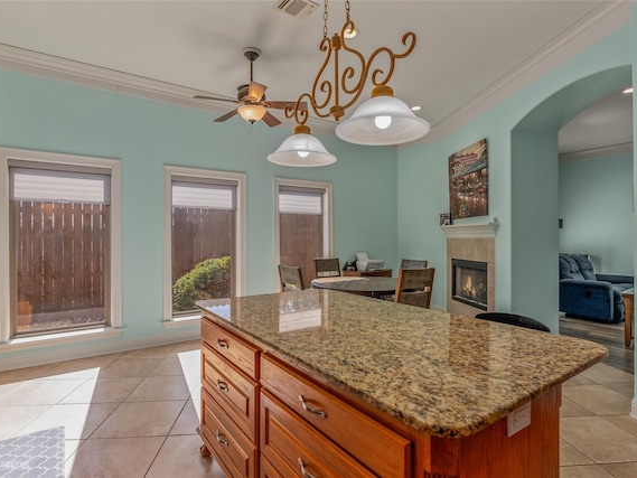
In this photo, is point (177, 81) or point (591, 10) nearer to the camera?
point (591, 10)

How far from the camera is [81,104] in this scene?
10.9 feet

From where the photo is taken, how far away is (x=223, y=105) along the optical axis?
406cm

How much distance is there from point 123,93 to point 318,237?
9.94ft

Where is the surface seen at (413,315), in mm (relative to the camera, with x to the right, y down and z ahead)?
(426, 343, 1524)

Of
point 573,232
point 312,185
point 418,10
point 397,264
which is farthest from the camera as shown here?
point 573,232

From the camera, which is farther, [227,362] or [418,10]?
[418,10]

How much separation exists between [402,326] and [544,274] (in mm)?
3305

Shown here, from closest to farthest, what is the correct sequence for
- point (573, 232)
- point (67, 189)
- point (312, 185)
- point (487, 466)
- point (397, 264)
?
point (487, 466)
point (67, 189)
point (312, 185)
point (397, 264)
point (573, 232)

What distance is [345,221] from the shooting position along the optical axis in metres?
5.22

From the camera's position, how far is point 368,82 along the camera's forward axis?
12.2 ft

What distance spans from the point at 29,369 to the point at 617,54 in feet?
18.4

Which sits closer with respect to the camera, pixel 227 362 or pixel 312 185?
pixel 227 362

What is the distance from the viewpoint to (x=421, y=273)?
2.91 meters

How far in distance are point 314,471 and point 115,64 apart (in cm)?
383

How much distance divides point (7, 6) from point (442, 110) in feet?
14.7

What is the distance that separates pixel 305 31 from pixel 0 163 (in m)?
2.98

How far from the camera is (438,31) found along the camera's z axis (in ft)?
9.33

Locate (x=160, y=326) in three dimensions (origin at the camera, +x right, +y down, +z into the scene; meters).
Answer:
(-1.81, 1.00, 3.77)

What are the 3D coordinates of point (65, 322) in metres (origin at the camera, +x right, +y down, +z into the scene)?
(-2.67, 0.88, 3.43)

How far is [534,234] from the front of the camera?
3757mm

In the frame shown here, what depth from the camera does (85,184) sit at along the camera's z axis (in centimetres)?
343

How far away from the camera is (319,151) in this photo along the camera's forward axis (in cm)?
228
